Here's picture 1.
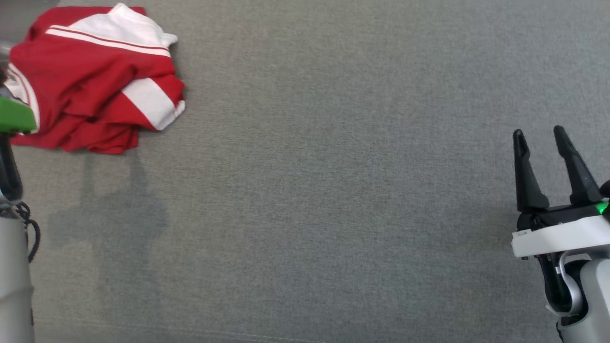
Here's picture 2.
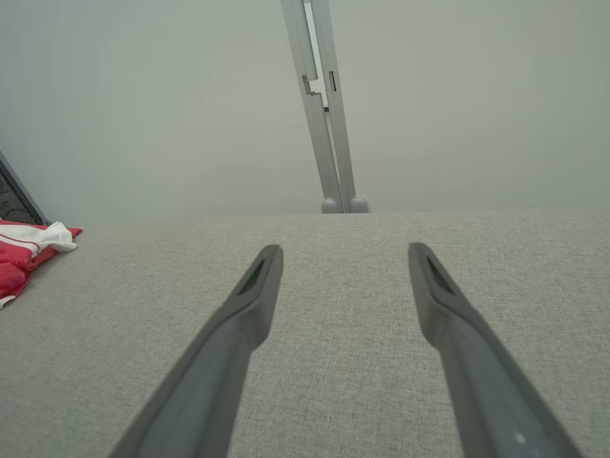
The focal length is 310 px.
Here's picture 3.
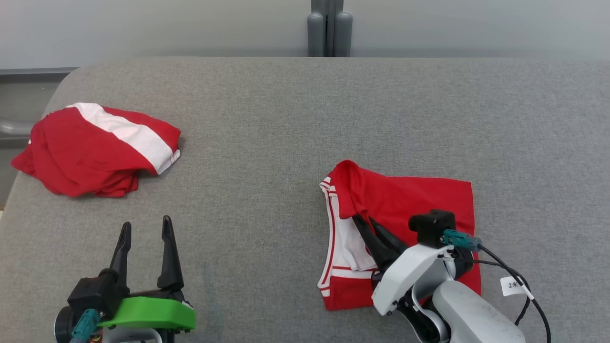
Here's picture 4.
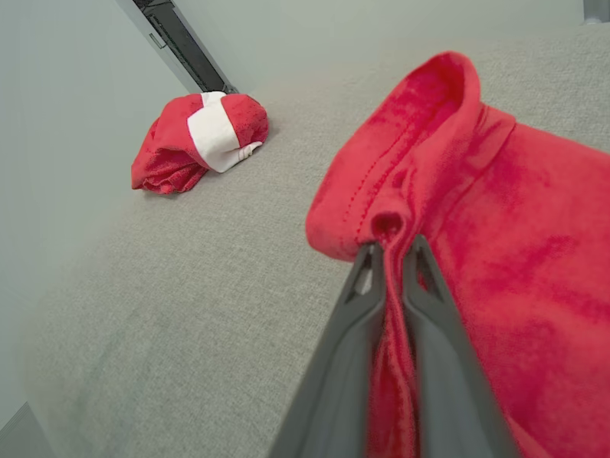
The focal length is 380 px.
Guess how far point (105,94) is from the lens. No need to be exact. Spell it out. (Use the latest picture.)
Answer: eight hundred fifty-five millimetres
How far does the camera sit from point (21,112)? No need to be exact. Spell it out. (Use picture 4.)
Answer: seven hundred seventy-seven millimetres
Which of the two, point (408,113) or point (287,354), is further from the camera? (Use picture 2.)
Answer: point (408,113)
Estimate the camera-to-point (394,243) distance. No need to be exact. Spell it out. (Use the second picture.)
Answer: three hundred five millimetres
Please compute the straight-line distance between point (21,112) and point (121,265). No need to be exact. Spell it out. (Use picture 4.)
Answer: five hundred seventy-two millimetres
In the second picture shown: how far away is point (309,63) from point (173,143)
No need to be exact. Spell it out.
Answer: three hundred ninety-three millimetres
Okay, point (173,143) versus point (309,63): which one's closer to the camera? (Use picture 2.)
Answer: point (309,63)
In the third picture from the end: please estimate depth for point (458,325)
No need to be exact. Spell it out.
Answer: seventy-five millimetres
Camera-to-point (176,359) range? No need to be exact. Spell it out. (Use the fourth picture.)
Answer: two hundred sixty-five millimetres
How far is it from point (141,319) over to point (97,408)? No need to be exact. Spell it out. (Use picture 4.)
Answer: sixty-three millimetres
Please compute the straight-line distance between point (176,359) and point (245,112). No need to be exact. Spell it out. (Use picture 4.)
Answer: two hundred thirty-four millimetres
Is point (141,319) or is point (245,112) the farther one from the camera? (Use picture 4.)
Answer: point (245,112)
